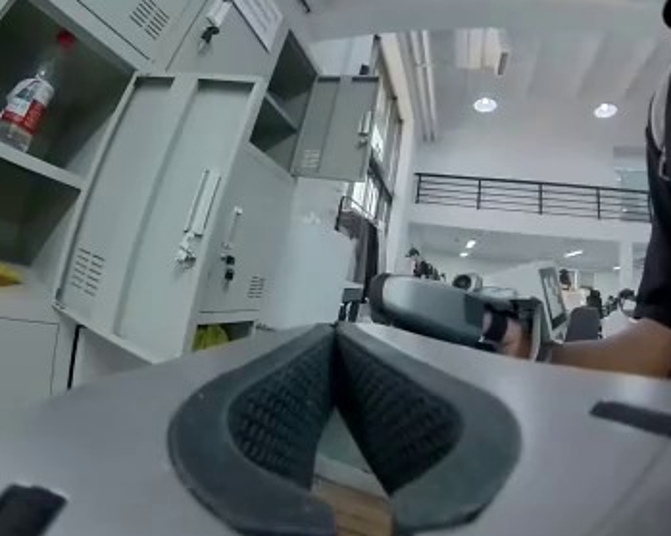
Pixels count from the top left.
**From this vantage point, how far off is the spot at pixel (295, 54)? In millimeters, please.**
816 millimeters

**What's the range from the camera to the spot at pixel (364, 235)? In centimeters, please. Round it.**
261 centimeters

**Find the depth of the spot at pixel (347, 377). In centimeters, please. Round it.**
11 centimeters

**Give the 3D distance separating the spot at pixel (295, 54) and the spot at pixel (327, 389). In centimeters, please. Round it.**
106 centimeters

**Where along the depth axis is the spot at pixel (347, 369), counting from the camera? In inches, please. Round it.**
4 inches

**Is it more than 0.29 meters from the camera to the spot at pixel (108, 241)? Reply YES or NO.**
YES

